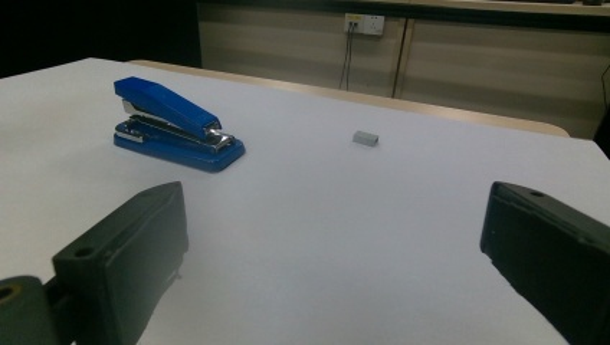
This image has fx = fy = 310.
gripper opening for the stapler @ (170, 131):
5.8 cm
